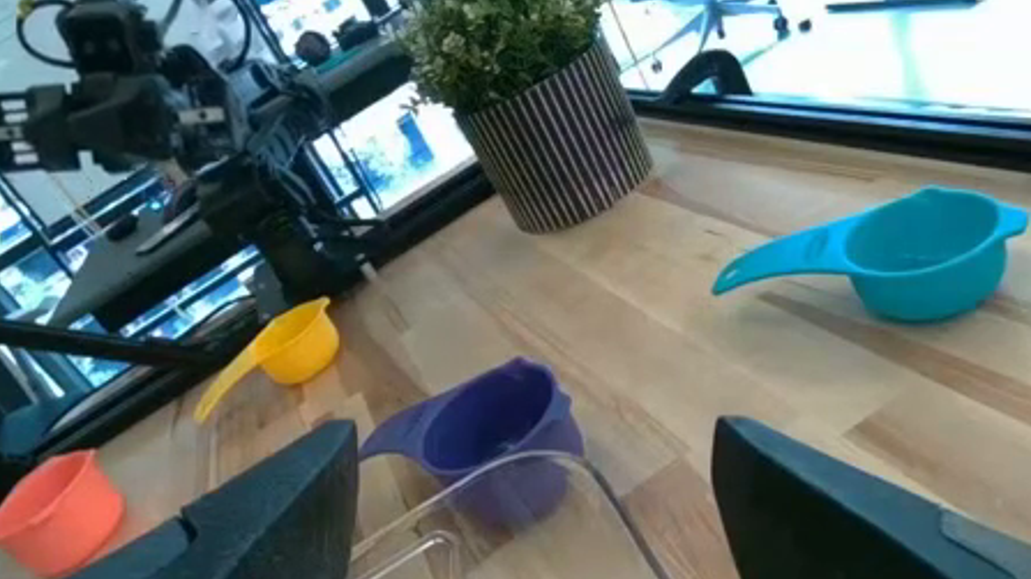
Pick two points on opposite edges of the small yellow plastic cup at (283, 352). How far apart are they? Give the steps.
Physical span ≈ 11.4 cm
Edges: (206, 390), (332, 328)
Span in pixels = √((332 − 206)² + (390 − 328)²) = 140 px
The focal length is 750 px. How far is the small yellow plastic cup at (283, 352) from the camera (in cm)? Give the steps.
Distance from the camera = focal length × physical span / span in pixels = 750 × 11.4 / 140 = 61.1 cm
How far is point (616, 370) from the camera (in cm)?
42.0
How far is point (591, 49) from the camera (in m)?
0.56
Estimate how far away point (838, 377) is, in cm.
33.2
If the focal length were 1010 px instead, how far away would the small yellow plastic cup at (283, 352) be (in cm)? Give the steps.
Distance from the camera = focal length × physical span / span in pixels = 1010 × 11.4 / 140 = 82.2 cm
